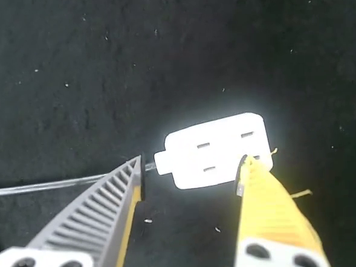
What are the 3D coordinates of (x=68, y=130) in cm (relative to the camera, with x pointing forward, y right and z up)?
(15.1, -6.0, 0.2)

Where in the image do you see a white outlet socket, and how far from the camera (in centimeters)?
(210, 151), 13.9 centimeters

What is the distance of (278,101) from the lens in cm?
15.1

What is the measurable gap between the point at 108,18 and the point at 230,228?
134 mm

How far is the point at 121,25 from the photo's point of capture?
146mm

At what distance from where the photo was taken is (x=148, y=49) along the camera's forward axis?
14.8 centimetres

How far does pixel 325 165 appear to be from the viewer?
155 mm

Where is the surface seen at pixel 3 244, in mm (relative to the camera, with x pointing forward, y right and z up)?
(156, -100, -63)

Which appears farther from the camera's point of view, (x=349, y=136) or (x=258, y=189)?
(x=349, y=136)

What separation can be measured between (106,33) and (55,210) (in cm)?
10.2

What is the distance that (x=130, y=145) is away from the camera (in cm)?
15.2

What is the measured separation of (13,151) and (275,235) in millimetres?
139

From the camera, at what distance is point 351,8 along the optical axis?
0.484 feet

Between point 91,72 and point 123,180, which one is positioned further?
point 91,72

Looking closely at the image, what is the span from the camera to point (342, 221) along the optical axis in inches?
6.22

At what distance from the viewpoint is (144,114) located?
0.151 metres

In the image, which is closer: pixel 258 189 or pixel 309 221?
pixel 258 189

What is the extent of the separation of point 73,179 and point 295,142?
125mm
